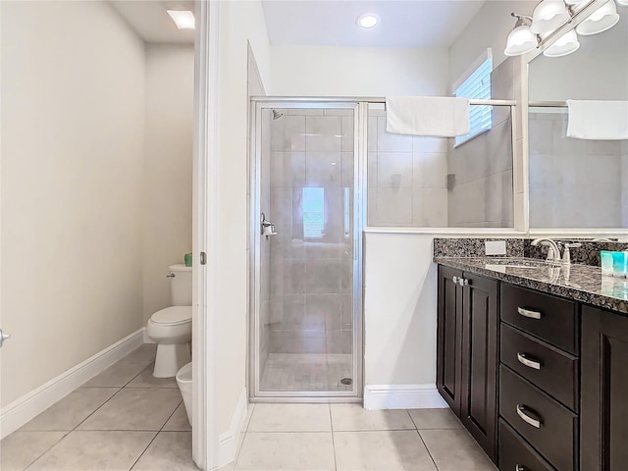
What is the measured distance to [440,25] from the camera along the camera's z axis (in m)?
2.71

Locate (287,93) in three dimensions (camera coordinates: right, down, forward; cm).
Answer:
(-24, -127, 307)

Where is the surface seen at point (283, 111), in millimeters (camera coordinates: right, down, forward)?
(-199, -799, 2203)

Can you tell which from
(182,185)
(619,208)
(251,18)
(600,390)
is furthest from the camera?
(182,185)

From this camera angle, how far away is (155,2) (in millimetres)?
2480

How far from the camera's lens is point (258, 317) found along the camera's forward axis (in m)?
2.12

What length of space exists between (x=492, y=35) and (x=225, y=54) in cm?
193

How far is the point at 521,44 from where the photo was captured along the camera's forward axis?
1852mm

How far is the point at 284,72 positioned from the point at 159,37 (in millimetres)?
1078

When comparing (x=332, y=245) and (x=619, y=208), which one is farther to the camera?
(x=332, y=245)

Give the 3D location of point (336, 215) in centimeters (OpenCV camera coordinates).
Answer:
(15, -14, 230)

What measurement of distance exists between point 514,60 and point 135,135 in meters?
2.82

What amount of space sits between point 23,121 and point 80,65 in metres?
0.68

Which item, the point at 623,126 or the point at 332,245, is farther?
the point at 332,245

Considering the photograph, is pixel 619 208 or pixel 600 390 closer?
pixel 600 390

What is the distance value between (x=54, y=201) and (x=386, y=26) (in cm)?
266

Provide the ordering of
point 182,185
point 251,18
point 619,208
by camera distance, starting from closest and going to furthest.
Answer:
point 619,208
point 251,18
point 182,185

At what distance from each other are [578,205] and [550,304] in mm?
1012

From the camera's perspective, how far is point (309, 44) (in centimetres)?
301

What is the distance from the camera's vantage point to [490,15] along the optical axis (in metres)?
2.39

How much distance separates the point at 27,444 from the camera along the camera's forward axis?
1.58m

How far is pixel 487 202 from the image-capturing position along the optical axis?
2324mm

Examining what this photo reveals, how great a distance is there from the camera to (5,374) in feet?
5.46
